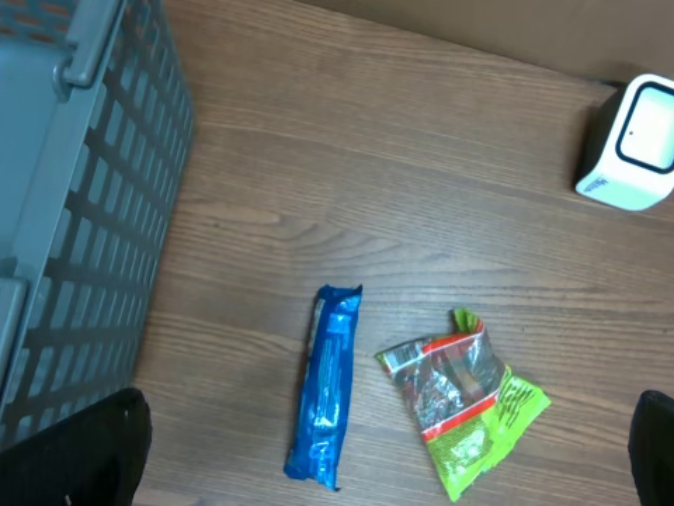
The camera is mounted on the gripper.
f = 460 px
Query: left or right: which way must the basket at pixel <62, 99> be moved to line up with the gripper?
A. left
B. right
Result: B
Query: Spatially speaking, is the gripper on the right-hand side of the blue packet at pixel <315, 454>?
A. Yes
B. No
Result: A
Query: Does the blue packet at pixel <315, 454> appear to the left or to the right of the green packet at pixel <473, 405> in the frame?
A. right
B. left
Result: B
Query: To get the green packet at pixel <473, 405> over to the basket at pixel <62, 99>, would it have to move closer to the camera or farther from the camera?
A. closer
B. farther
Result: A
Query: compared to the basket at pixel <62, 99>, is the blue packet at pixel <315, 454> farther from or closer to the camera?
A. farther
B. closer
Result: A
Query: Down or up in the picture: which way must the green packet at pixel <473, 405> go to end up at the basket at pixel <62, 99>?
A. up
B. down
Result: A
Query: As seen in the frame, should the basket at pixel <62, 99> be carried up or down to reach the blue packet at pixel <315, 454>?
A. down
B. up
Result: A
